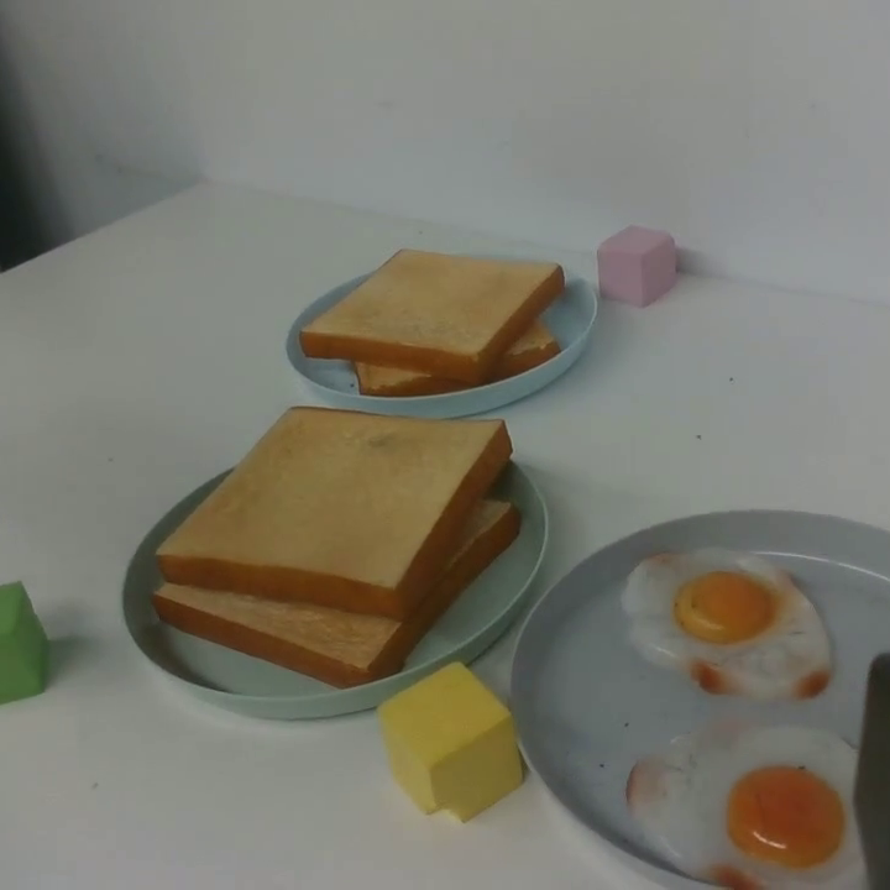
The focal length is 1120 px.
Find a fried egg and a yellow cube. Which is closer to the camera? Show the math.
Fried egg: pixel (727, 626), depth ≈ 43.0 cm
Yellow cube: pixel (448, 724), depth ≈ 37.5 cm
Comparison: 37.5 < 43.0
Closer to the camera: yellow cube
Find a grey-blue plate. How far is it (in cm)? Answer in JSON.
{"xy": [601, 706], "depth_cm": 41.6}
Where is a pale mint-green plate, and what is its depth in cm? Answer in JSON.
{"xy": [244, 684], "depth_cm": 45.2}
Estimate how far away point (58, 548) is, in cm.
55.4
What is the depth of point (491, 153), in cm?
76.5
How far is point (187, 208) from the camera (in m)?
0.94
